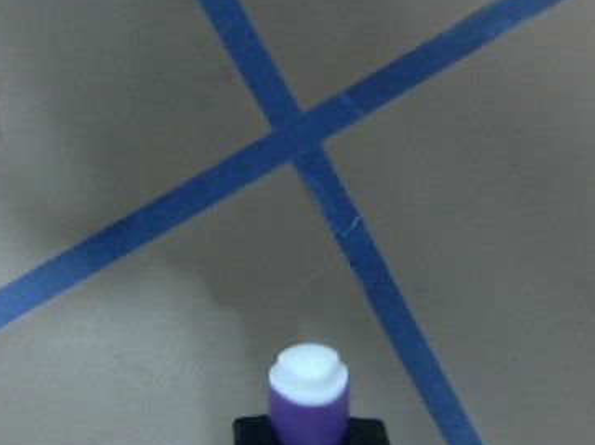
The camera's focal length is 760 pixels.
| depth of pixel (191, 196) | 8.8 inches |
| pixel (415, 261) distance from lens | 9.4 inches |
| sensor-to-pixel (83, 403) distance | 8.9 inches |
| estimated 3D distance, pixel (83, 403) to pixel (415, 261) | 4.3 inches |
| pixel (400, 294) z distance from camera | 9.4 inches |
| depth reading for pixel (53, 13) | 8.2 inches |
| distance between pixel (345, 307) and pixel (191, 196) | 2.3 inches |
